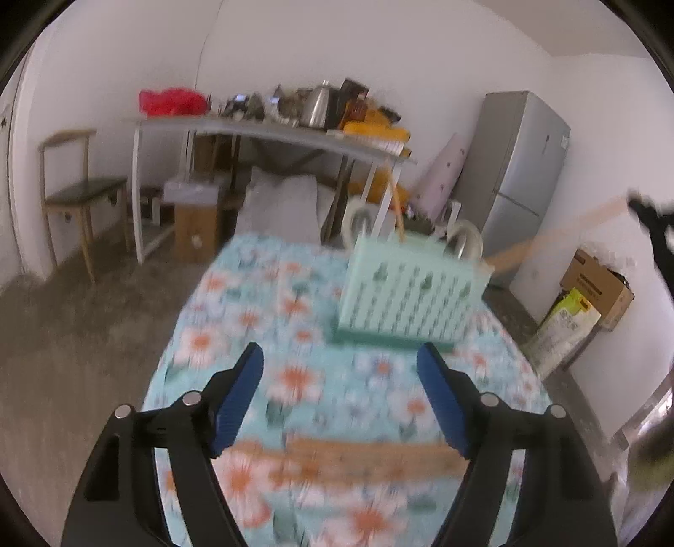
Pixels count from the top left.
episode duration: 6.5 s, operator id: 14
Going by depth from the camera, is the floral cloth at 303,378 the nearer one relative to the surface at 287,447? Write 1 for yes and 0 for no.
0
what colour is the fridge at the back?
The fridge is grey.
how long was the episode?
The episode lasted 6.5 s.
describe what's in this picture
A wrist camera view shows an open black gripper over a table with a light blue floral cloth, a mint green basket and wooden utensils, with a cluttered table, a chair and a grey fridge behind.
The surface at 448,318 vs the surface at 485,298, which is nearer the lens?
surface at 448,318
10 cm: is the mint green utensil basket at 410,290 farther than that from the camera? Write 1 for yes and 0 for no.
1
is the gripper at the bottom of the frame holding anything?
Nothing, the jaws are open.
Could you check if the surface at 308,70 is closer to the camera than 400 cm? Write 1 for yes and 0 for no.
1
